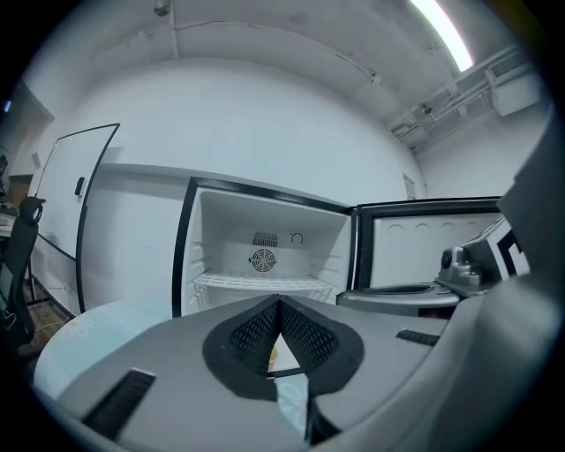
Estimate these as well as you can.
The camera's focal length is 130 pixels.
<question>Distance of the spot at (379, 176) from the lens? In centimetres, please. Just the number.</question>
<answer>117.9</answer>
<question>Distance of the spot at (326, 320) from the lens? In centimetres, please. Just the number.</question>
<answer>6.0</answer>
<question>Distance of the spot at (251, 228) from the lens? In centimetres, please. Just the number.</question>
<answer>46.4</answer>
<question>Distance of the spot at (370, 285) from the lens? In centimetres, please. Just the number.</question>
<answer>25.0</answer>
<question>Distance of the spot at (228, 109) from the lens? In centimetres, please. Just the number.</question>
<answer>78.3</answer>
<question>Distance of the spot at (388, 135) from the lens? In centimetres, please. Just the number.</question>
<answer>147.9</answer>
